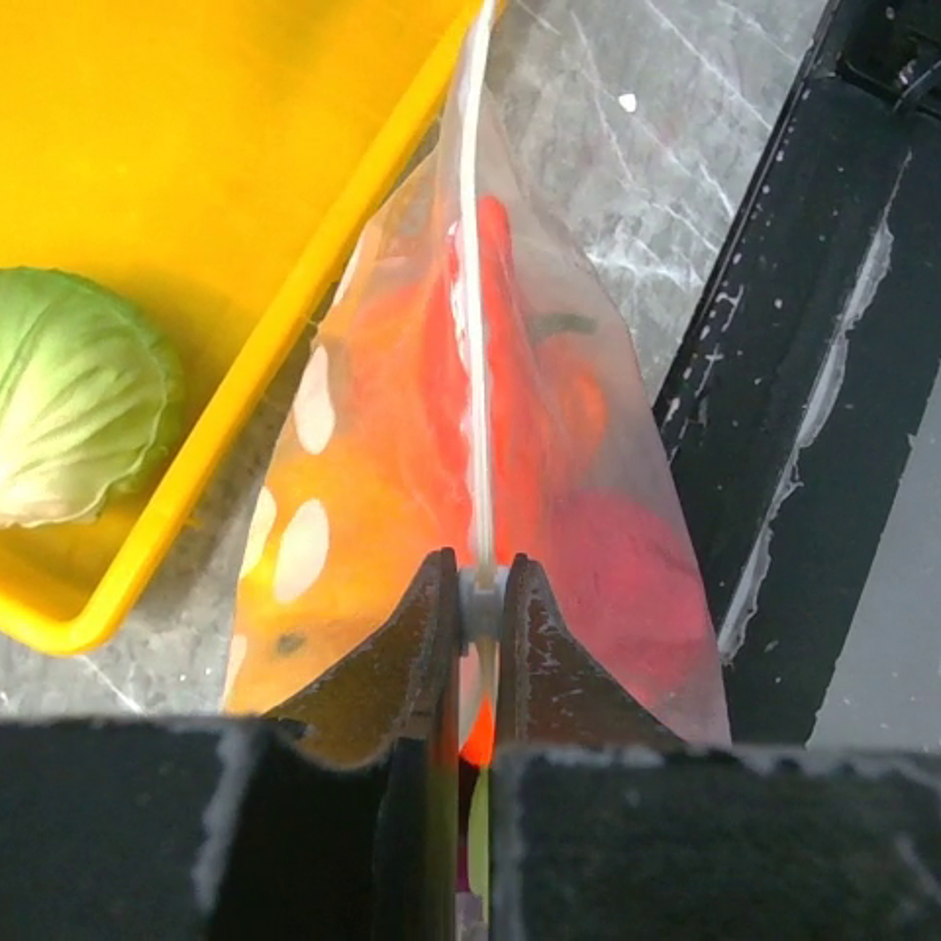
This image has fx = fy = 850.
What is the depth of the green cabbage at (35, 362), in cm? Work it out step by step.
Physical size: about 9.3 cm
Edge pixels: (32, 270), (41, 525)
Size in pixels = sqrt((41 - 32)^2 + (525 - 270)^2) = 255 px
Distance = focal length * physical size / size in pixels = 850 * 9.3 / 255 = 31.0 cm
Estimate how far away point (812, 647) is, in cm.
38.7
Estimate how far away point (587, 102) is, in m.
0.420
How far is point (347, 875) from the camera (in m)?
0.051
